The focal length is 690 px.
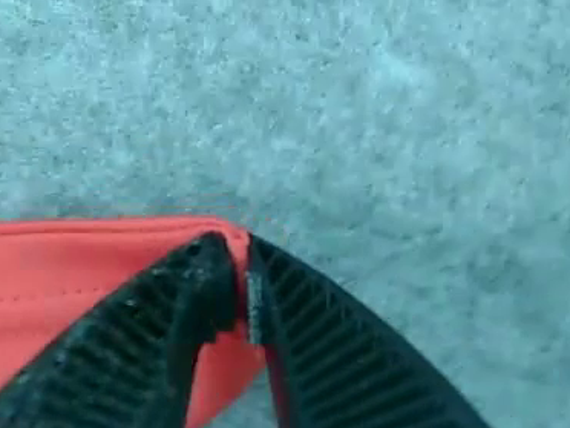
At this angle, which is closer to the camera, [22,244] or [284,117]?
[22,244]

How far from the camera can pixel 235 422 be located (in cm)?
16.1

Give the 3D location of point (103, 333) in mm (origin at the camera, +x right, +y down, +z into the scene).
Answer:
(-27, 18, 106)

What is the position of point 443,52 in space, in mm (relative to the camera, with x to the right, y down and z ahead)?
(41, -41, 177)

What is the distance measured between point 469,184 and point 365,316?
7.5 centimetres

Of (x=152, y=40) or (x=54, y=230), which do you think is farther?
(x=152, y=40)

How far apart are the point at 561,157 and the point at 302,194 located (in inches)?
2.69

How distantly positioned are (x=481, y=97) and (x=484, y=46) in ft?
0.045

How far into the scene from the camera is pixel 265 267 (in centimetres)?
12.8

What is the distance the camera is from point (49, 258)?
0.466ft

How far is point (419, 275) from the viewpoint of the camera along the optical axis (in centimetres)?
17.1

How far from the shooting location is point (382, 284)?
0.170 metres

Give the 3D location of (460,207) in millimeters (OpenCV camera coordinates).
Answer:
(44, -2, 174)

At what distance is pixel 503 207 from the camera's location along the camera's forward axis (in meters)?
0.176

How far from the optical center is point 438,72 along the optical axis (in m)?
0.176

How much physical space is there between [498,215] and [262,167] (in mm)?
60

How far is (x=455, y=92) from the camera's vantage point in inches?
6.95

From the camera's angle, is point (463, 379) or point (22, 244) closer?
point (22, 244)

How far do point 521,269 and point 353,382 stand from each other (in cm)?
9.1

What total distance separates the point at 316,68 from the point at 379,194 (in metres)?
0.035

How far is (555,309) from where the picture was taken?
0.175 m
